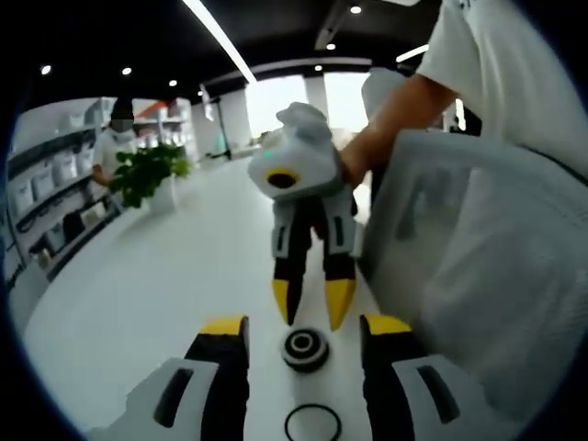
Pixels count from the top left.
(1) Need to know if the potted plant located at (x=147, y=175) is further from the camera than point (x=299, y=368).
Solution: Yes.
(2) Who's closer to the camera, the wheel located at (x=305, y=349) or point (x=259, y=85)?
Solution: The wheel located at (x=305, y=349).
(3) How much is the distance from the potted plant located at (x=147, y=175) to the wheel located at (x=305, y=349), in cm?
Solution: 73.7 centimetres.
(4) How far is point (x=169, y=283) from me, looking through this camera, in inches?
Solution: 10.5 inches.
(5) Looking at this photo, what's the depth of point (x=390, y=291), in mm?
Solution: 209 millimetres.
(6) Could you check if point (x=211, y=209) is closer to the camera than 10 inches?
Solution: No.
